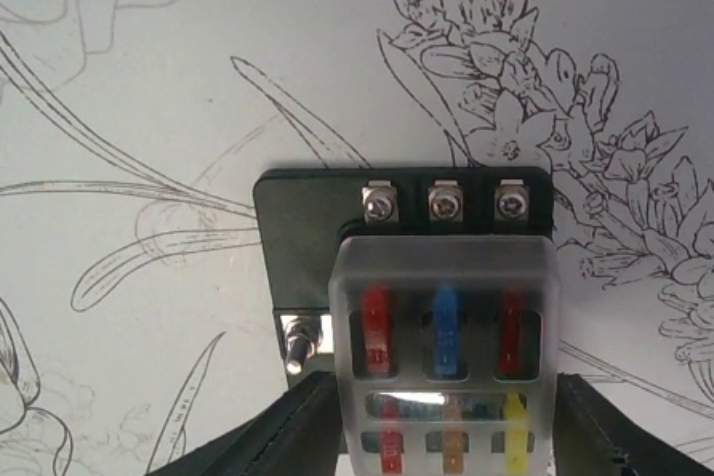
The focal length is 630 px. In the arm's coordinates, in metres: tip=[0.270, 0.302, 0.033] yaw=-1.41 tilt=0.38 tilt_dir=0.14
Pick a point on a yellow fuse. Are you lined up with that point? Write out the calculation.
Yellow fuse: at (514, 409)
Spot straight below the gripper: (429, 389)
Offset right in the image ≈ 0.019 m
Offset up in the image ≈ -0.001 m
Image right, in the arm's axes = (cos(yaw), sin(yaw)) = (cos(-1.41), sin(-1.41)) = (0.160, -0.987)
Image up, in the arm's axes = (-sin(yaw), cos(yaw)) = (0.987, 0.160)
Move = offset right × image right + offset up × image up = 0.019 × (0.160, -0.987) + (-0.001) × (0.987, 0.160) = (0.002, -0.019) m
New position = tip + move = (0.270, 0.302) + (0.002, -0.019) = (0.272, 0.283) m
Length of the move = √(0.002² + (-0.019)²) = 0.019 m
Lined up (within 0.02 m)? 0.019 < 0.02, so yes
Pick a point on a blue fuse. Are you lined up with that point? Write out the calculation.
Blue fuse: at (445, 300)
Spot straight below the gripper: (429, 389)
Offset right in the image ≈ 0.004 m
Offset up in the image ≈ 0.026 m
Image right, in the arm's axes = (cos(yaw), sin(yaw)) = (cos(-1.41), sin(-1.41)) = (0.160, -0.987)
Image up, in the arm's axes = (-sin(yaw), cos(yaw)) = (0.987, 0.160)
Move = offset right × image right + offset up × image up = 0.004 × (0.160, -0.987) + 0.026 × (0.987, 0.160) = (0.026, 0.000) m
New position = tip + move = (0.270, 0.302) + (0.026, 0.000) = (0.296, 0.302) m
Length of the move = √(0.026² + 0.000²) = 0.026 m
Lined up (within 0.02 m)? 0.026 ≥ 0.02, so no
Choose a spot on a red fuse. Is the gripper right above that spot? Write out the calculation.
Red fuse: at (375, 300)
Spot straight below the gripper: (429, 389)
Offset right in the image ≈ -0.011 m
Offset up in the image ≈ 0.026 m
Image right, in the arm's axes = (cos(yaw), sin(yaw)) = (cos(-1.41), sin(-1.41)) = (0.160, -0.987)
Image up, in the arm's axes = (-sin(yaw), cos(yaw)) = (0.987, 0.160)
Move = offset right × image right + offset up × image up = -0.011 × (0.160, -0.987) + 0.026 × (0.987, 0.160) = (0.024, 0.015) m
New position = tip + move = (0.270, 0.302) + (0.024, 0.015) = (0.294, 0.317) m
Length of the move = √(0.024² + 0.015²) = 0.028 m
Lined up (within 0.02 m)? 0.028 ≥ 0.02, so no
